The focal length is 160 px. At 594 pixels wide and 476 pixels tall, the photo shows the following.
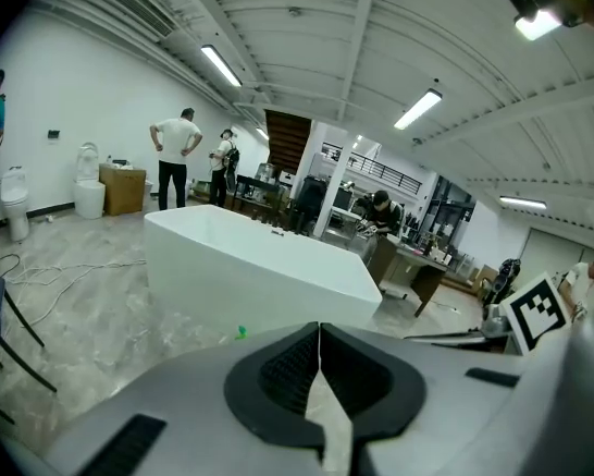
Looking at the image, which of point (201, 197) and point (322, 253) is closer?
point (322, 253)

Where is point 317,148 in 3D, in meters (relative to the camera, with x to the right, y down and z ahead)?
(0.579, -2.796, 4.754)

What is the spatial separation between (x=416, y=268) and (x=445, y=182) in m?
5.748

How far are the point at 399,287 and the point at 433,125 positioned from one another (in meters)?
2.834

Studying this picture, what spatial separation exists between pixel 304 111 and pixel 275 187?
1.949 m

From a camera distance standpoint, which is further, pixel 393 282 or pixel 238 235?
pixel 393 282

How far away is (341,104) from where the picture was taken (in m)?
2.504

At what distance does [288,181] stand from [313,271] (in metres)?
3.681

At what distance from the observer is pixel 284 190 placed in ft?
12.312

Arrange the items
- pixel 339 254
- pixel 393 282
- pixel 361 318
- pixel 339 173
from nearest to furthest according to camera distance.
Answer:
pixel 361 318 → pixel 339 254 → pixel 393 282 → pixel 339 173

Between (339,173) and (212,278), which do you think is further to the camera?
(339,173)

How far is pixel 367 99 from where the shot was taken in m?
2.216

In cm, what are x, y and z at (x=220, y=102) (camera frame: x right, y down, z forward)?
(-200.3, -336.3, 332.8)

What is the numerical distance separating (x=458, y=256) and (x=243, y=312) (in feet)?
20.085

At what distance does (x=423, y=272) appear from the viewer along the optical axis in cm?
173.2

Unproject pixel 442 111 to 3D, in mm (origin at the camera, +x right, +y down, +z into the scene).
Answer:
(2102, -1946, 1540)

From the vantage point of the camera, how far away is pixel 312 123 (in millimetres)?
3743

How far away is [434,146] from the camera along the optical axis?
8.054ft

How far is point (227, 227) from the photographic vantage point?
1.391 metres

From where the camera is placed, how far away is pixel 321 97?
8.929 feet

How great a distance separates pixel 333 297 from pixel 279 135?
16.355 feet

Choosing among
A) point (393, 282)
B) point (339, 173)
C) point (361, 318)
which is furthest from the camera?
point (339, 173)

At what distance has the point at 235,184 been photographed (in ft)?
10.646
